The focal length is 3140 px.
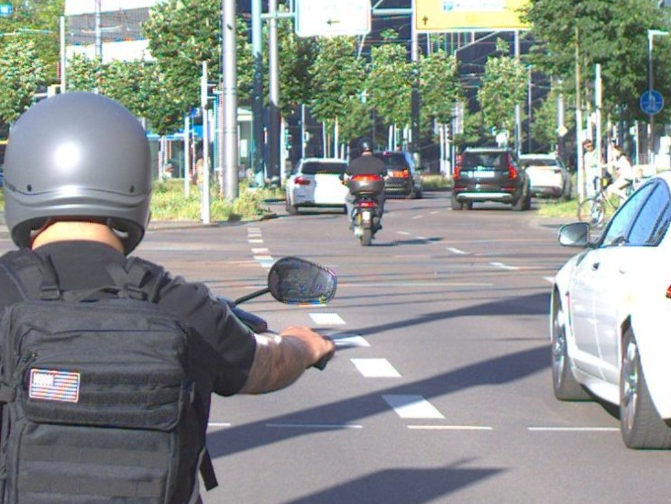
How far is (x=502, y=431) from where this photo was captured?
17140 mm

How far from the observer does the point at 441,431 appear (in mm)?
17084

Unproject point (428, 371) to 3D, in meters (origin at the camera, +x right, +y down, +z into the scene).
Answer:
(0.62, 0.79, 21.04)

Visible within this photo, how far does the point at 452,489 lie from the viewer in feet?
46.3

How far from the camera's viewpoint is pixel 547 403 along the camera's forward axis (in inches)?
746

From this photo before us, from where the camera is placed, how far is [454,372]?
21.2 meters

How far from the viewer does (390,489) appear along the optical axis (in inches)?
556

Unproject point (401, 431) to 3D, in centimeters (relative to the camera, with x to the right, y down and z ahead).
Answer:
(35, 96, 1701)

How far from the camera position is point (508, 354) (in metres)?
22.6

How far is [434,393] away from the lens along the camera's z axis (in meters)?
19.5

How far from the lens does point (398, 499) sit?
13.7 metres
